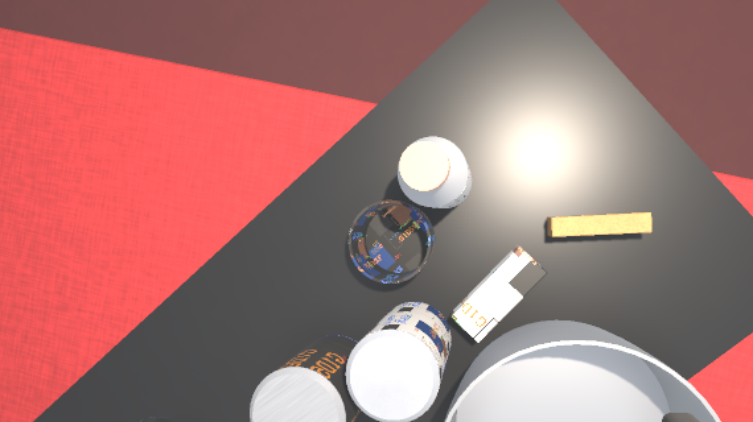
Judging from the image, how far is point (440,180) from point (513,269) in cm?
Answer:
14.5
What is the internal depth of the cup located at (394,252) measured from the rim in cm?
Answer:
4.7
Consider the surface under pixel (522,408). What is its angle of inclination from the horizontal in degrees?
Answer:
0
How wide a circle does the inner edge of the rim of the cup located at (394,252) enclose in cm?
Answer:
6.4
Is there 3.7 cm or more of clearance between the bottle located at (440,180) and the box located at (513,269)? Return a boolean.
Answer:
True
